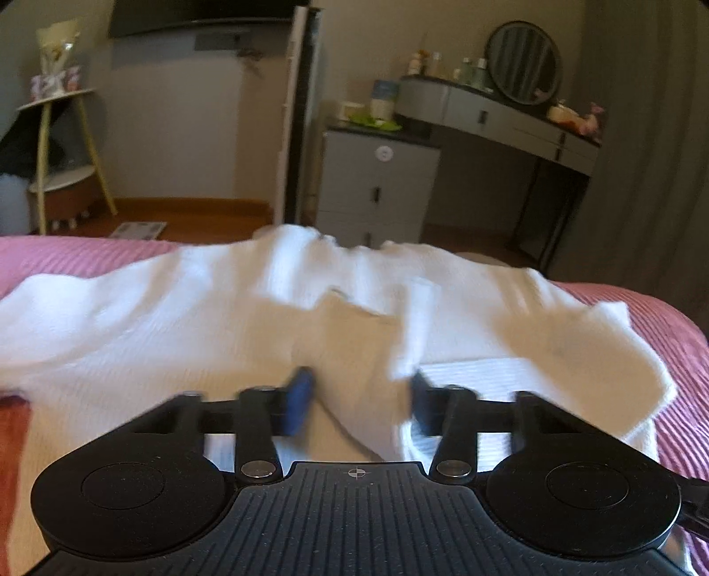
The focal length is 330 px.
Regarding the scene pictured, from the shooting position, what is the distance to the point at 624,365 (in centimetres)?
18.1

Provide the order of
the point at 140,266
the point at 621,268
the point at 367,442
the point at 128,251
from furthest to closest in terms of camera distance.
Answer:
the point at 621,268 → the point at 128,251 → the point at 140,266 → the point at 367,442

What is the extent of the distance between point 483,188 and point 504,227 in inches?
11.11

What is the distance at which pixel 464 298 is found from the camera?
0.269m

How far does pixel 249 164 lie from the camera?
1429 mm

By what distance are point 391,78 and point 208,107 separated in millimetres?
832

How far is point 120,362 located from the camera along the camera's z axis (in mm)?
157

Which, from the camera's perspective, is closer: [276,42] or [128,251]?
[128,251]

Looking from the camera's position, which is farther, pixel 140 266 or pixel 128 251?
pixel 128 251

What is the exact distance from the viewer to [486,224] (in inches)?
65.83

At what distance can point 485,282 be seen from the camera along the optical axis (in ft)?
0.975

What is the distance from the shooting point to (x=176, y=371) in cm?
16.6

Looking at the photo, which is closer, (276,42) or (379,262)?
(379,262)

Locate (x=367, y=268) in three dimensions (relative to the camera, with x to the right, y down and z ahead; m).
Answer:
(0.009, -0.021, 0.276)

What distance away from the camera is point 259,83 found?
4.005 feet

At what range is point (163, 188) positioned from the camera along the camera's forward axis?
4.680 ft

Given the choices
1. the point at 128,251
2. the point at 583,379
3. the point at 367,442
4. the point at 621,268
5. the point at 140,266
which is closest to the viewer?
the point at 367,442

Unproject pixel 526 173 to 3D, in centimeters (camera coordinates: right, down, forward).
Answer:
(88.8, -63.0, 150.0)

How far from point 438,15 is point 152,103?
136.5cm

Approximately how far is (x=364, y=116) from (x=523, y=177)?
91.3 cm

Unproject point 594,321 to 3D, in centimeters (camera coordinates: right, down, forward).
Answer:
(18.9, 2.2, 21.6)

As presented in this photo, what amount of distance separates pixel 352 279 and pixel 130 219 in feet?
5.268

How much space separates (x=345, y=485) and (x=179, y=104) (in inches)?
66.52
